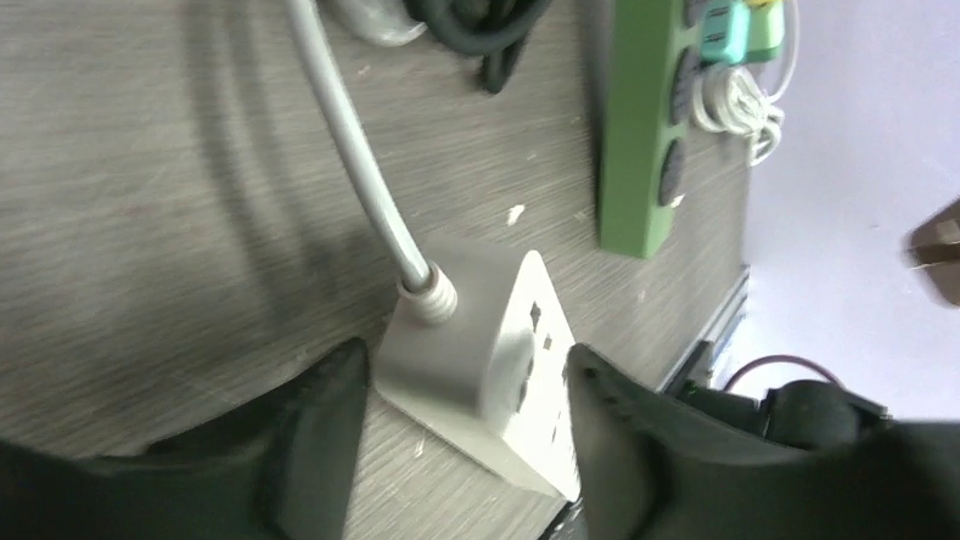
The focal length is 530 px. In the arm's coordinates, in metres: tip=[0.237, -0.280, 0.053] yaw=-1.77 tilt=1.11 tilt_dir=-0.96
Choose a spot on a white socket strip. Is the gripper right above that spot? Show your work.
White socket strip: pixel (464, 358)
Going straight down, the gripper lands at: (465, 349)
Gap right in the picture ≈ -0.011 m
Gap up in the picture ≈ 0.002 m
Picture right, in the arm's axes = (cos(yaw), sin(yaw)) = (cos(-1.77), sin(-1.77)) = (-0.198, -0.980)
Picture up, in the arm's axes = (-sin(yaw), cos(yaw)) = (0.980, -0.198)
Move = gap right × picture right + gap up × picture up = -0.011 × (-0.198, -0.980) + 0.002 × (0.980, -0.198) = (0.004, 0.010) m
Target = tip + move = (0.237, -0.280) + (0.004, 0.010) = (0.241, -0.270) m
Length of the move = √(0.004² + 0.010²) = 0.011 m
Lined up (within 0.02 m)? 0.011 < 0.02, so yes
